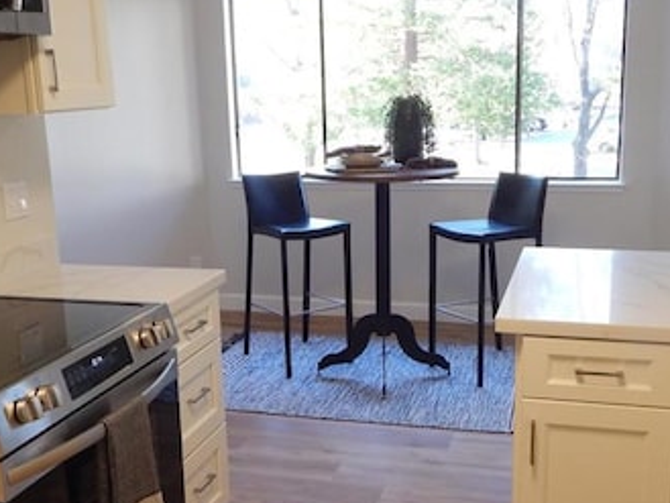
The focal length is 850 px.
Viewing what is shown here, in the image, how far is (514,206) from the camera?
176 inches

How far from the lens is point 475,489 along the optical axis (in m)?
3.08

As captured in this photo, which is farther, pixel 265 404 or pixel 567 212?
pixel 567 212

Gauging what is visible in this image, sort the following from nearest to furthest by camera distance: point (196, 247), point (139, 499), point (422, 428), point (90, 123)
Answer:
1. point (139, 499)
2. point (422, 428)
3. point (90, 123)
4. point (196, 247)

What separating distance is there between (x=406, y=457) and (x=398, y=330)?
106cm

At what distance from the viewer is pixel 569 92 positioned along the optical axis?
498 cm

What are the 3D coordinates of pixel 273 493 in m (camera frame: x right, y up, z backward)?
(-0.22, -0.89, -3.10)

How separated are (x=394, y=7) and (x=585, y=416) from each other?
11.9 feet

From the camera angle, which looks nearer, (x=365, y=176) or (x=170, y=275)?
(x=170, y=275)

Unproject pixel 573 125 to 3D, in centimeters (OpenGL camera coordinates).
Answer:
(141, 74, -500)

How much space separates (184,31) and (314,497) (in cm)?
330

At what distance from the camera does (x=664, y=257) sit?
2644 mm

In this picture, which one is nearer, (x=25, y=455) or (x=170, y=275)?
(x=25, y=455)

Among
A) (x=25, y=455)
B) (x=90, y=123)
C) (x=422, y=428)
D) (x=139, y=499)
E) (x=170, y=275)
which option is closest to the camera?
(x=25, y=455)

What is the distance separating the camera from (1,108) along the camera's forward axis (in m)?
2.29

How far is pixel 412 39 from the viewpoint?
514 centimetres

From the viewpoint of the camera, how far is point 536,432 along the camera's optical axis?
2.08 metres

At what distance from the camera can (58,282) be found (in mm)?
2592

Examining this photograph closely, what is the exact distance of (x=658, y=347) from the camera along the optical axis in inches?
77.3

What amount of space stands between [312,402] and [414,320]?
143 cm

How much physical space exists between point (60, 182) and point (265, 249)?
5.23 ft

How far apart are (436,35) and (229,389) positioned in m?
2.46

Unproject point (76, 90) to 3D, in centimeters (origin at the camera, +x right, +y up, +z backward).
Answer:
(-72, 45, -239)
